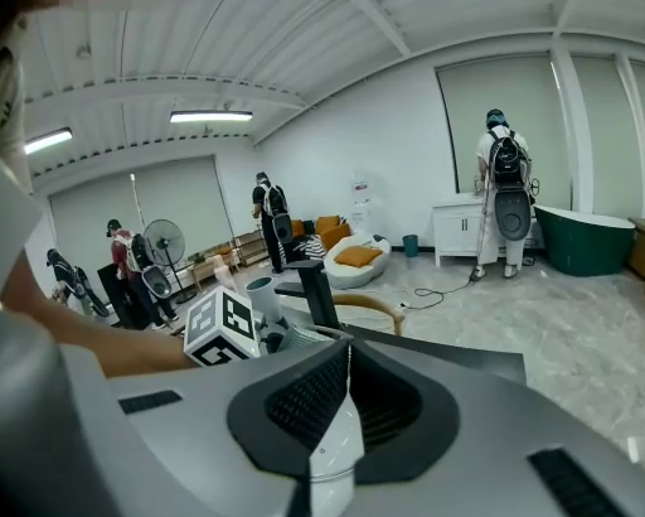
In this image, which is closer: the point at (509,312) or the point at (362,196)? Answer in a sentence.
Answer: Between the point at (362,196) and the point at (509,312), the nearer to the camera turns out to be the point at (509,312).
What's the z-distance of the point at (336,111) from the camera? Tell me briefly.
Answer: The camera depth at the point at (336,111) is 2.55 metres.
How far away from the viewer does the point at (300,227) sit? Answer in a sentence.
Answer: The point at (300,227) has a depth from the camera of 3.91 metres.
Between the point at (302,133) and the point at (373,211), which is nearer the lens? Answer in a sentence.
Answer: Of the two, the point at (373,211) and the point at (302,133), the one nearest the camera is the point at (373,211).
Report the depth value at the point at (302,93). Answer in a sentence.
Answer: In this image, the depth of the point at (302,93) is roughly 2.59 metres.
